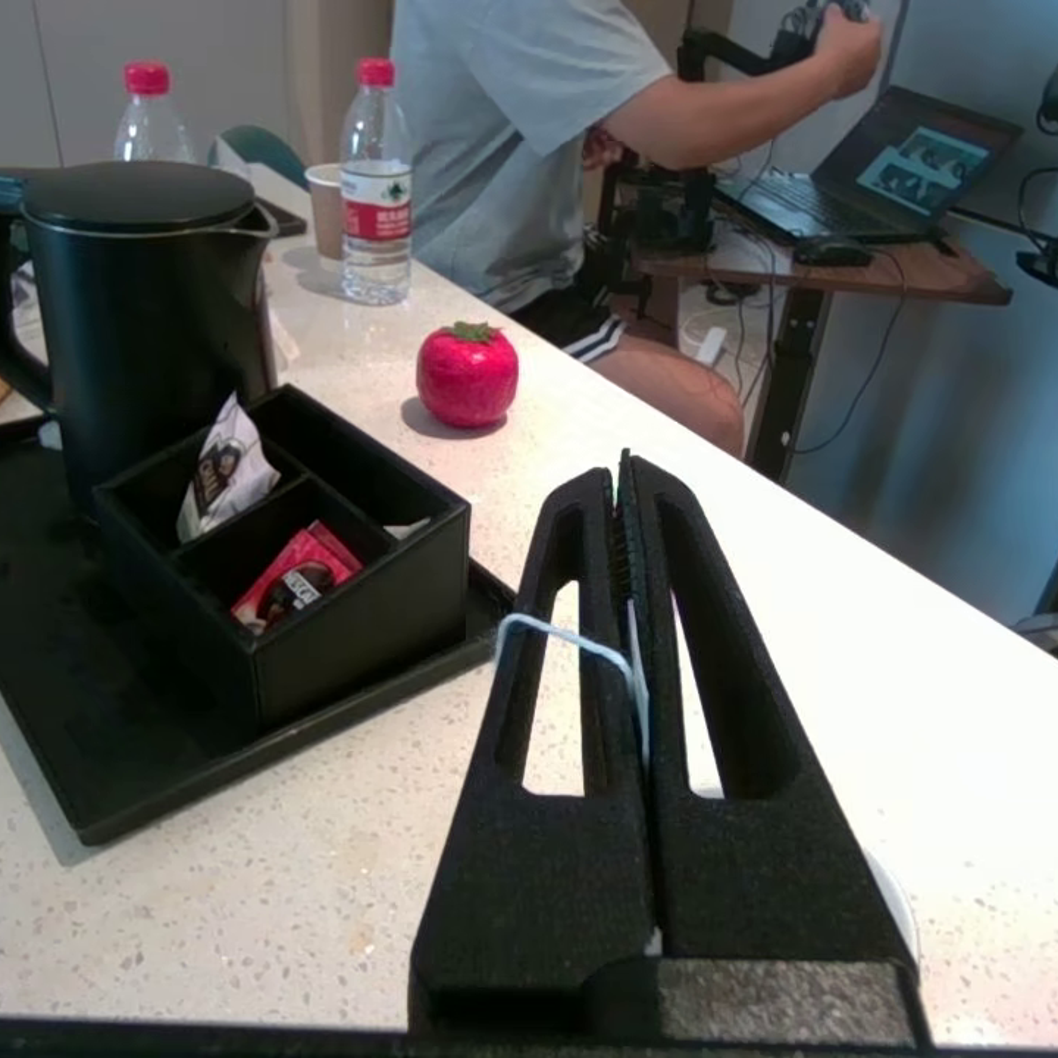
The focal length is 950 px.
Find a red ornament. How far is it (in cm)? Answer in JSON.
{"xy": [468, 357], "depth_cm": 67.7}
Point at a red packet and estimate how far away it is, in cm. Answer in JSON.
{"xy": [318, 563], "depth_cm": 46.2}
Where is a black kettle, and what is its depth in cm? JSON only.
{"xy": [147, 229], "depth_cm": 47.1}
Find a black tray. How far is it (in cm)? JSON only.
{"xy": [134, 739], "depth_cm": 42.8}
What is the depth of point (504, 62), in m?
1.11
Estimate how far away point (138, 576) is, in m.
0.47
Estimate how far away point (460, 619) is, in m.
0.48
